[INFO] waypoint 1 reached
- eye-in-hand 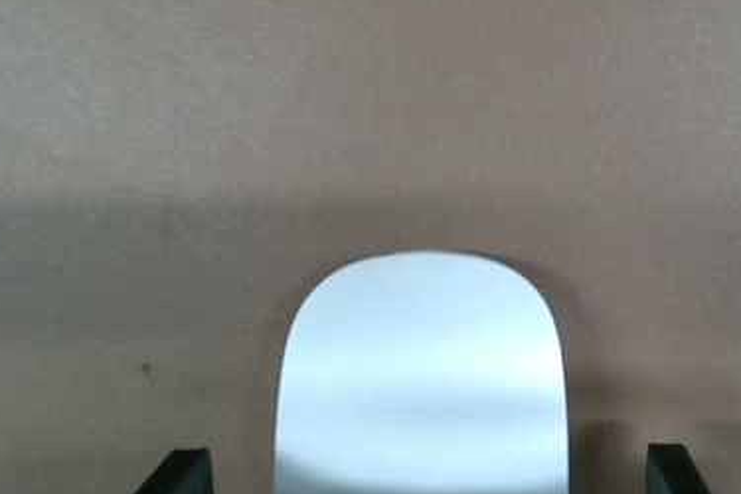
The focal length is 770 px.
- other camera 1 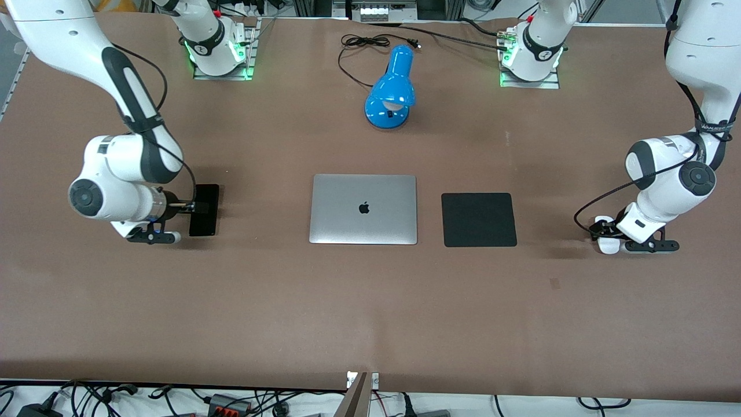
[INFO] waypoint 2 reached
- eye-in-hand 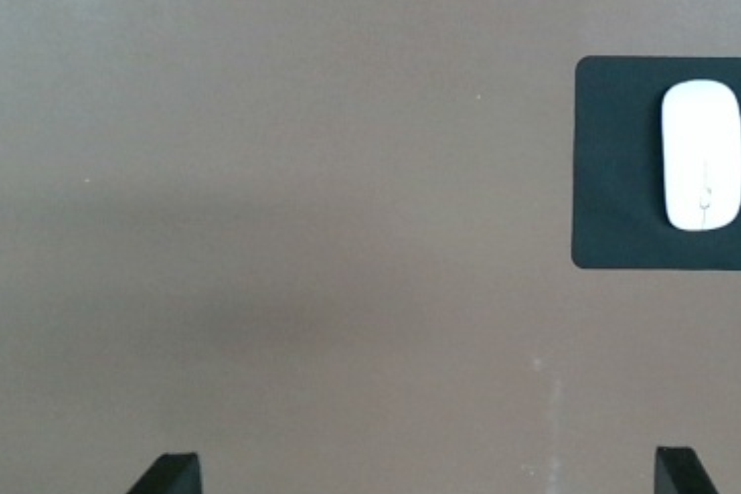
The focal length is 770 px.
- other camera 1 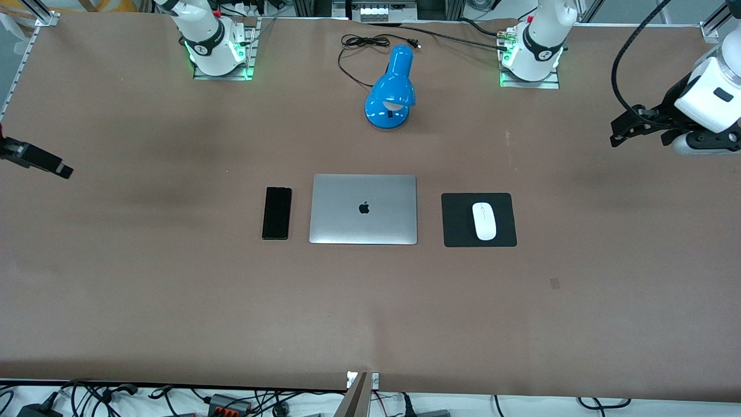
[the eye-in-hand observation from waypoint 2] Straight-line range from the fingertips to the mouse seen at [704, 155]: 44.0 centimeters.
